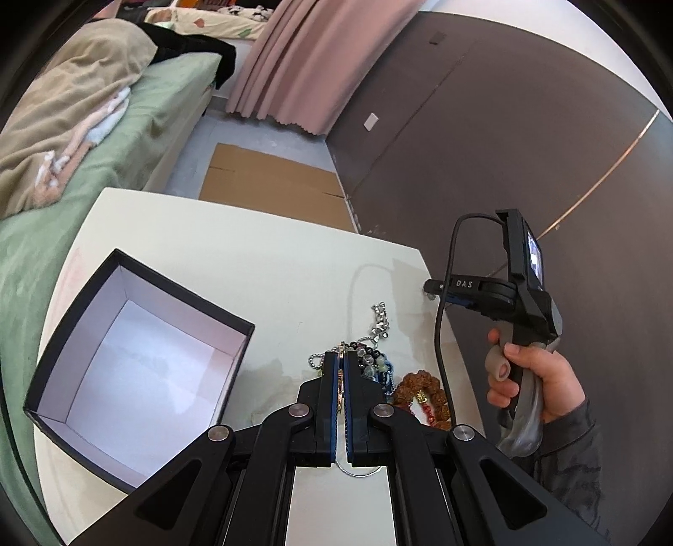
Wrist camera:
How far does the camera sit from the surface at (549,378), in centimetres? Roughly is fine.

16cm.

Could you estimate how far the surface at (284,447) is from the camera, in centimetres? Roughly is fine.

6cm.

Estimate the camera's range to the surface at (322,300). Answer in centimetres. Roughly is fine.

25cm.

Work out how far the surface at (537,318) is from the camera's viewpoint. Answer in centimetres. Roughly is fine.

18cm.

